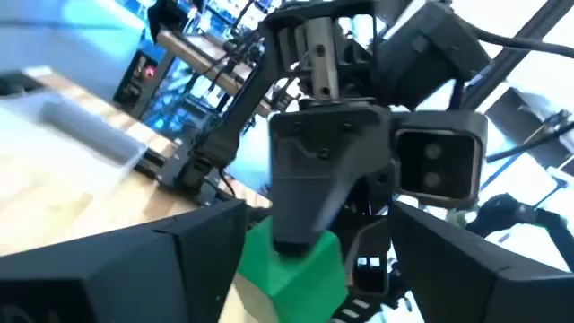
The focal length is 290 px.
| side shift to align with the block near (x=296, y=268) | Left: 0.008 m |
| the block near (x=296, y=268) above/below tool axis (wrist cam) | Down: 0.009 m |
| the block near (x=296, y=268) distance from viewpoint | 0.095 m |
